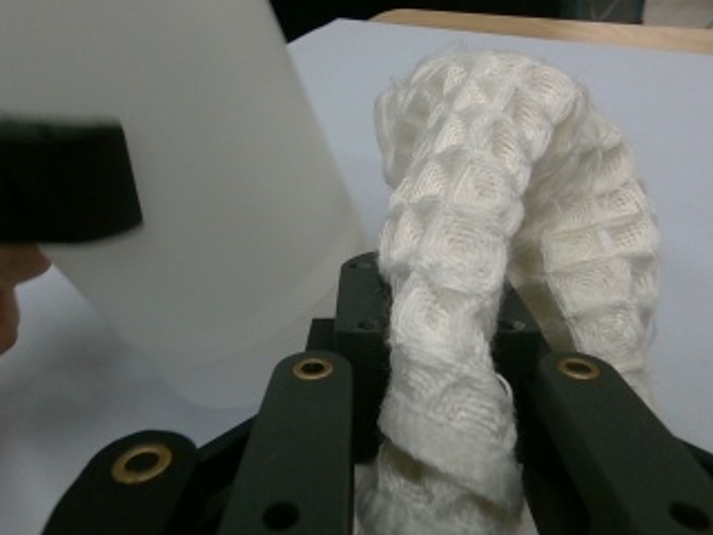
Q: Estimate how far from the lens the lamp at (183,146) is. A rough figure will do. Reply in plain English.
A: Approximately 101 mm.
Q: Which one is more in the foreground, the cloth at (486,224) or the point at (700,161)? Reply in plain English.
A: That's the cloth at (486,224).
Q: How far away from the viewer does the point at (210,304) sit? A rough figure will do. Reply in plain English.
A: Approximately 131 mm.
Q: farther from camera: the point at (477,154) or the point at (353,105)? Reply in plain English.
A: The point at (353,105) sits farther back.
Q: Please tell me the depth of the point at (88,473) as seen from the camera. A rough figure will do. Reply in plain English.
A: That's 55 mm.
Q: How far is the point at (279,377) from where the picture was taken? A rough figure will do. Reply in plain English.
A: Depth: 70 mm.
Q: depth from camera for the point at (41,195)
A rough figure will do. Reply in plain English.
A: That's 85 mm.
Q: The cloth at (486,224) and the lamp at (183,146): distance? A rough figure will do. Reply in plain English.
A: Straight line: 64 mm.
